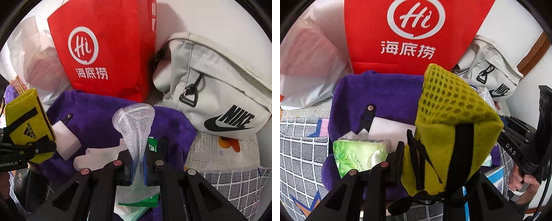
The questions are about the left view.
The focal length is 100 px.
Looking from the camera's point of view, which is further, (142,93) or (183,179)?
(142,93)

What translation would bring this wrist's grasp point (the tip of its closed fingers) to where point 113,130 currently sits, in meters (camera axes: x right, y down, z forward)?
(-0.053, -0.006, 0.082)

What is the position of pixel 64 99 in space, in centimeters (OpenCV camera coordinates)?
(-21.5, -4.7, 24.8)

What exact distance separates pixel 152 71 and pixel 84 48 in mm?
157

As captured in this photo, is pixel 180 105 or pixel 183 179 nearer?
pixel 183 179

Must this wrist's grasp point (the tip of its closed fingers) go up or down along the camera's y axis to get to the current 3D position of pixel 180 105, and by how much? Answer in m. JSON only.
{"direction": "up", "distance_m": 0.055}

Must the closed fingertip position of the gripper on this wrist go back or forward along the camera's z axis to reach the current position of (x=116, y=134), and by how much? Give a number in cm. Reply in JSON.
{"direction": "forward", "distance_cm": 7.6}

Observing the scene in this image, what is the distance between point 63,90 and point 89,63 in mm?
170

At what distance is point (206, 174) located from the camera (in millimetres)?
145

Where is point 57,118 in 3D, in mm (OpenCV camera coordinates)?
(-227, 7, 228)

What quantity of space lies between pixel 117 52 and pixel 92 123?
15.9cm

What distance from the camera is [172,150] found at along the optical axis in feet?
0.518

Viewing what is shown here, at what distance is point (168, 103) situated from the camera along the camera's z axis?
0.670 feet

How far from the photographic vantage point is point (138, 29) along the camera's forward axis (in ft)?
0.375

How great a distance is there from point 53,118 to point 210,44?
1.252 feet

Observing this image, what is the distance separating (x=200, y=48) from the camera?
114 millimetres

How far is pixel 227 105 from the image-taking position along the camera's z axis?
13.0 cm

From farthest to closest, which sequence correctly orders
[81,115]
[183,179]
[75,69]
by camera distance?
[81,115]
[75,69]
[183,179]

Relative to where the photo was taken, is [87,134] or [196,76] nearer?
[196,76]

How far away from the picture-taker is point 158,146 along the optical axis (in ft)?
0.590

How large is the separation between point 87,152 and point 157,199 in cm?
11.8

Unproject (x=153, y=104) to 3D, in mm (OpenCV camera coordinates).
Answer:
(37, -27, 258)

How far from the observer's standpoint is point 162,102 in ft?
0.836

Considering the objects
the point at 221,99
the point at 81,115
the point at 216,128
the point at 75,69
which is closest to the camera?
the point at 221,99

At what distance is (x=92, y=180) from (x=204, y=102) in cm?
18.7

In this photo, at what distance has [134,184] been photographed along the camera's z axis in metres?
0.093

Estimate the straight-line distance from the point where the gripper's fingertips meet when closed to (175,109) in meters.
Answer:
0.105
